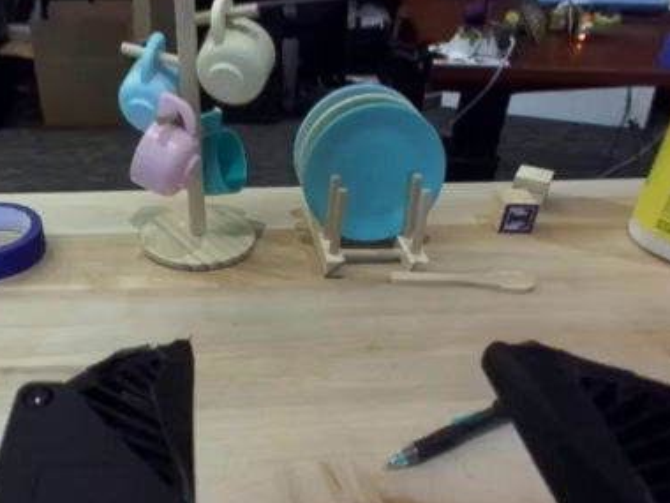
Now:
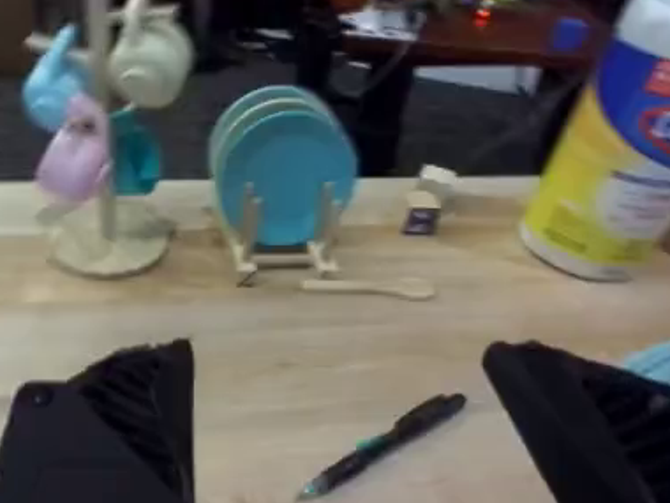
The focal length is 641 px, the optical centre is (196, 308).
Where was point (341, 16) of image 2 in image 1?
[429, 47]
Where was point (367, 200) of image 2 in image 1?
[461, 202]
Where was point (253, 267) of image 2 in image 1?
[340, 259]
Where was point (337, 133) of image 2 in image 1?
[423, 122]
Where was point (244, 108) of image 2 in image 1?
[327, 105]
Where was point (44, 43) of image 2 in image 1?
[137, 48]
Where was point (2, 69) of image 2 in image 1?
[101, 123]
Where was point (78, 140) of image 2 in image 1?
[167, 134]
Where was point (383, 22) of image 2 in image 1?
[473, 49]
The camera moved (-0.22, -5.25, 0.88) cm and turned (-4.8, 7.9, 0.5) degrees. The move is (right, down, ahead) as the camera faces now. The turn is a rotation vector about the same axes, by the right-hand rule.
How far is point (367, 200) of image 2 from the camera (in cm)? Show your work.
In image 1: (461, 202)
Lens distortion: small
Without the rotation = (461, 202) rotated by (4.8, -7.9, -0.5) degrees = (365, 150)
Parallax in y = 150 - 200 = -50 px
Pixels from centre = 150 - 308 = -158 px
Depth = (focal length × move down - pixels from centre × move ahead) / parallax = (641 × (-5.25) - (-158) × 0.88) / (-50) = (-3365.25 - (-139.04)) / (-50) = -3226.21 / (-50) = 64.5 cm
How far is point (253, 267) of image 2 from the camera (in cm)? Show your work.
In image 1: (340, 259)
Lens distortion: small
Without the rotation = (340, 259) rotated by (4.8, -7.9, -0.5) degrees = (250, 205)
Parallax in y = 205 - 267 = -62 px
Pixels from centre = 205 - 308 = -103 px
Depth = (focal length × move down - pixels from centre × move ahead) / parallax = (641 × (-5.25) - (-103) × 0.88) / (-62) = (-3365.25 - (-90.64)) / (-62) = -3274.61 / (-62) = 52.8 cm
